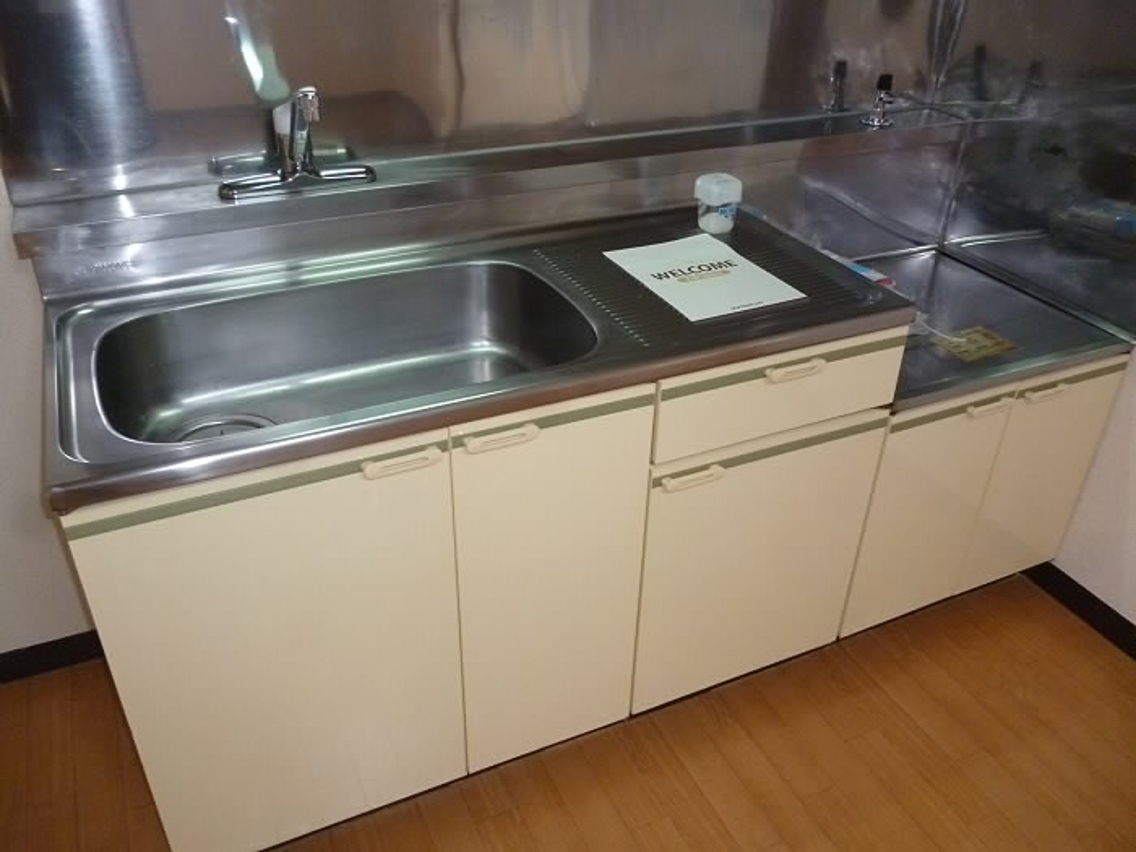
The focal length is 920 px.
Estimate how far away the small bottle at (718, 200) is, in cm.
166.8
